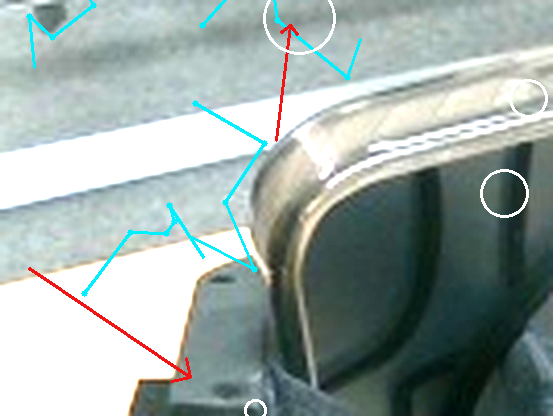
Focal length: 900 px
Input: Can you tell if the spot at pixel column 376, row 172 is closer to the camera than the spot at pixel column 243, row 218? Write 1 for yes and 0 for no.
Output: 1
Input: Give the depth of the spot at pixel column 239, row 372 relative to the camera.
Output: 0.083 m
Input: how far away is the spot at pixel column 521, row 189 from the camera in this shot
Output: 0.086 m
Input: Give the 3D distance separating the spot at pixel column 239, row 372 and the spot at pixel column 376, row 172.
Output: 0.022 m
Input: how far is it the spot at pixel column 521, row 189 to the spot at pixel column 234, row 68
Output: 1.417 m
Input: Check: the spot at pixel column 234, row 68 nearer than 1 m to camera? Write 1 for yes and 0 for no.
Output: 0
